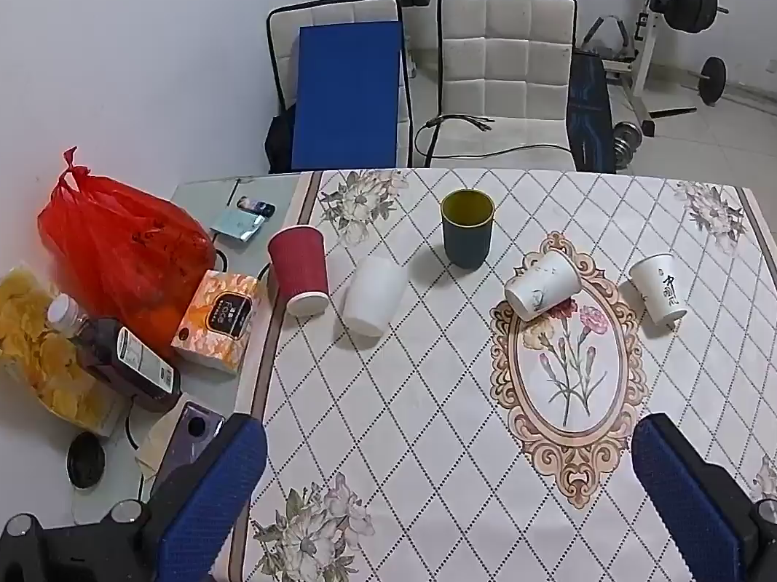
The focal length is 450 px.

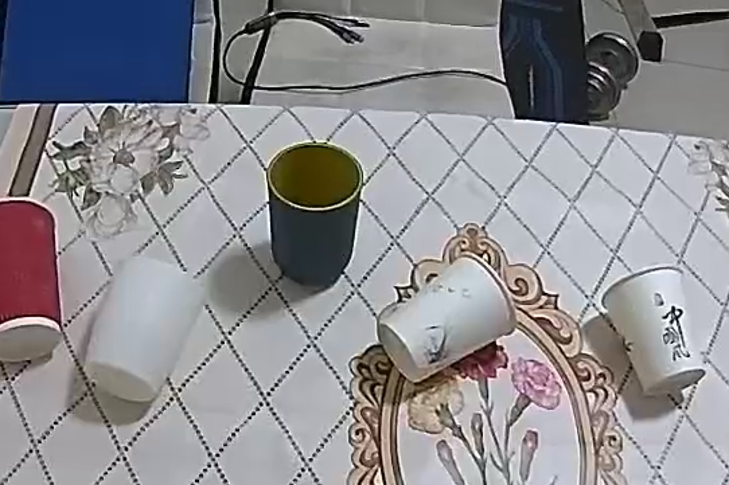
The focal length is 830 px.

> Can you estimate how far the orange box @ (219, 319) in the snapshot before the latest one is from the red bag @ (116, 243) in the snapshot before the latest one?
18.7 cm
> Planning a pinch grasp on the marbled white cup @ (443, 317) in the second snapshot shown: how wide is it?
6.5 cm
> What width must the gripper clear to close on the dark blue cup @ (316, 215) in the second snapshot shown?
6.8 cm
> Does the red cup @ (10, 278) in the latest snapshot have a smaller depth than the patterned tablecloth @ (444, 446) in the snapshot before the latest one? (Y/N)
N
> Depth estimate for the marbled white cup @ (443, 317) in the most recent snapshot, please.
59.3 cm
